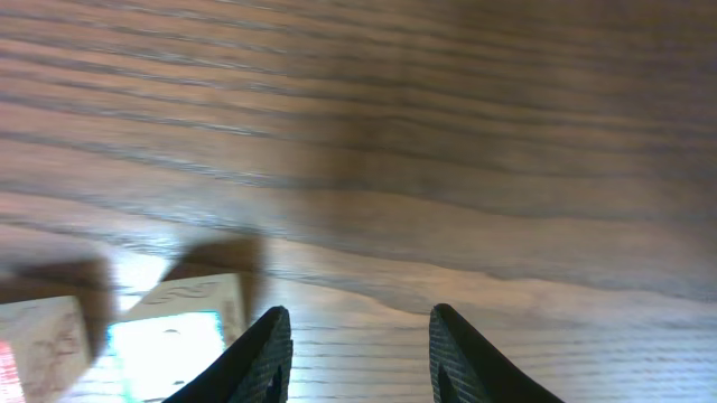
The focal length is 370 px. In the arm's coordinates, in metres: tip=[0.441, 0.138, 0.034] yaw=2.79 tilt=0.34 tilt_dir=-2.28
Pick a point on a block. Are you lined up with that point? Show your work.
Block: pixel (43, 335)
Spot straight below the gripper: (341, 279)
Gap right in the image: about -0.092 m
Gap up in the image: about -0.009 m
Image right, in the arm's axes = (cos(yaw), sin(yaw)) = (cos(2.79), sin(2.79)) = (-0.939, 0.344)
Image up, in the arm's axes = (-sin(yaw), cos(yaw)) = (-0.344, -0.939)
Move = gap right * image right + gap up * image up = -0.092 * (-0.939, 0.344) + (-0.009) * (-0.344, -0.939) = (0.089, -0.023) m
Goal = tip + move = (0.441, 0.138) + (0.089, -0.023) = (0.530, 0.115) m
Length of the move = sqrt(0.089^2 + (-0.023)^2) = 0.092 m
Lined up (within 0.02 m)? 0.092 >= 0.02, so no
